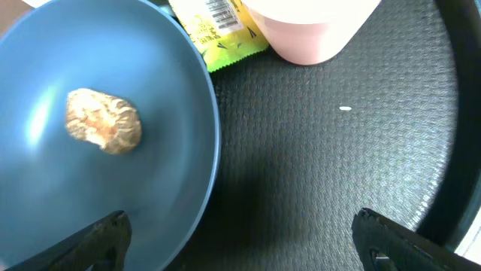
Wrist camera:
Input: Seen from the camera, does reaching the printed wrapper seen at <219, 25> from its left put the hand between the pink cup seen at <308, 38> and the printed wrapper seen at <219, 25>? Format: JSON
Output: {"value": "no"}
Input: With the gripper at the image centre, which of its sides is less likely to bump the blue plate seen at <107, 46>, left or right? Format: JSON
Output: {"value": "right"}
